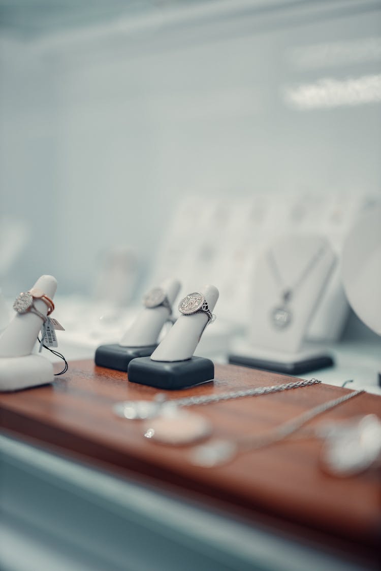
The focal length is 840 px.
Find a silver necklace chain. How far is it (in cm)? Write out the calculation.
Position in the image: (192, 401)
Opposite edges: (115, 412), (320, 382)
Size in pixels = √((320 − 115)² + (412 − 382)²) = 207 px
Actual size ≈ 12.2 cm
Distance = focal length × actual size ÷ size in pixels = 840 × 12.2 ÷ 207 = 49.5 cm
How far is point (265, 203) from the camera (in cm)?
91.9
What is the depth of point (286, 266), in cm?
70.7
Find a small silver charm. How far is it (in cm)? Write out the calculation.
Position in the image: (137, 409)
Opposite edges: (113, 410), (161, 407)
Size in pixels = √((161 − 113)² + (410 − 407)²) = 48 px
Actual size ≈ 2.7 cm
Distance = focal length × actual size ÷ size in pixels = 840 × 2.7 ÷ 48 = 47.2 cm
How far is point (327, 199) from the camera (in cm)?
86.4
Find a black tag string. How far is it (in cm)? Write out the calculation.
Position in the image: (56, 355)
Opposite edges: (37, 335), (65, 371)
Size in pixels = √((65 − 37)² + (371 − 335)²) = 46 px
Actual size ≈ 3.2 cm
Distance = focal length × actual size ÷ size in pixels = 840 × 3.2 ÷ 46 = 58.4 cm
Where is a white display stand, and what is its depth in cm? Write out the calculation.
Position in the image: (303, 302)
Opposite edges: (270, 368), (305, 236)
Size in pixels = √((305 − 270)² + (368 − 236)²) = 137 px
Actual size ≈ 11.4 cm
Distance = focal length × actual size ÷ size in pixels = 840 × 11.4 ÷ 137 = 69.9 cm
